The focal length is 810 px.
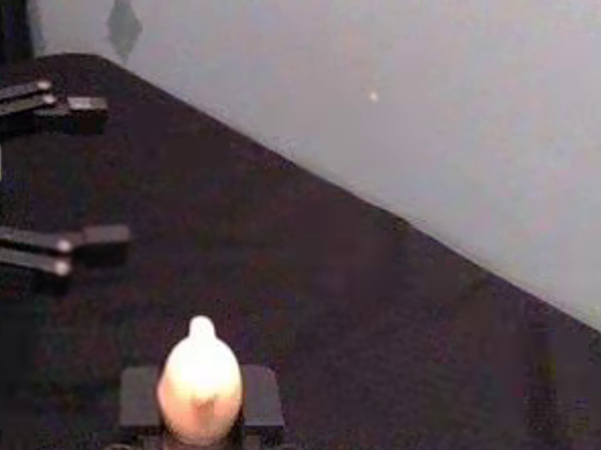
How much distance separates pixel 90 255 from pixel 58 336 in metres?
0.14

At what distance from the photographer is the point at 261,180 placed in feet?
1.94

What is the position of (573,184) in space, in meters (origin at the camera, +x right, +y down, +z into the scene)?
(0.142, -0.023, 0.452)

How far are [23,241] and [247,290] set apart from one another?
194mm

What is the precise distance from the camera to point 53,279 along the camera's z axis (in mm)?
305

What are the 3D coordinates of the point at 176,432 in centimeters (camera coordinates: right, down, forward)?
(-2.3, 3.8, 14.9)

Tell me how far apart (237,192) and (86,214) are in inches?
4.26

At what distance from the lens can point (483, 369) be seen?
0.43 meters

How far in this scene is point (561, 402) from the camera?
412 mm

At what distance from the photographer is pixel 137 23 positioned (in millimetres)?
743

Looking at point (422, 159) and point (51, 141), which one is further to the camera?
point (51, 141)

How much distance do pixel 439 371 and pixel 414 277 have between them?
8.0 centimetres

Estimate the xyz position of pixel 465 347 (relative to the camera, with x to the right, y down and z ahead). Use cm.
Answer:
(8.3, 6.2, 44.2)

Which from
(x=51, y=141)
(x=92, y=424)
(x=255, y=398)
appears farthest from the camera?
(x=51, y=141)

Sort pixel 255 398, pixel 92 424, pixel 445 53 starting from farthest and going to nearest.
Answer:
pixel 445 53 > pixel 92 424 > pixel 255 398

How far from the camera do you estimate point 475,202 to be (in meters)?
0.51

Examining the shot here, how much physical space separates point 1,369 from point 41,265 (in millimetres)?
134

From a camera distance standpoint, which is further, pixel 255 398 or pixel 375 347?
pixel 375 347

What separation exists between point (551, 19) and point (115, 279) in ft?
0.92

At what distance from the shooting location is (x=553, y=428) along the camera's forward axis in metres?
0.40

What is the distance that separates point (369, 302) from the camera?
1.545 ft

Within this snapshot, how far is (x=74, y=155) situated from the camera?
624mm

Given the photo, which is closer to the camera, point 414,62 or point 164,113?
point 414,62
